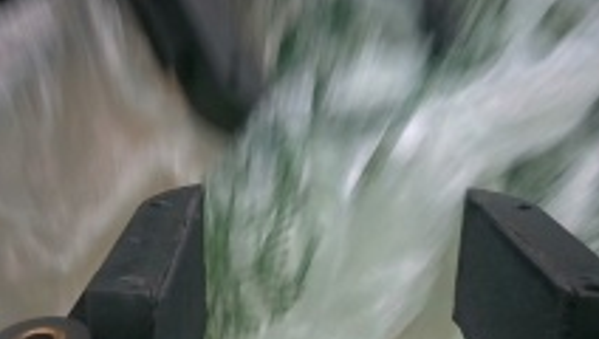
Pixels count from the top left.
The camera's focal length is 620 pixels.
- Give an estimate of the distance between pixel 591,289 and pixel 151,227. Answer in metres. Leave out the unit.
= 0.06
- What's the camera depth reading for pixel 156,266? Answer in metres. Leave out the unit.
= 0.08
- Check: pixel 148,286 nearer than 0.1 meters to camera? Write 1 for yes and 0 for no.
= 1
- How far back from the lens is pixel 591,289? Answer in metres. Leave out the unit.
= 0.08
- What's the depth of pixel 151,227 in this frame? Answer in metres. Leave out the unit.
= 0.09
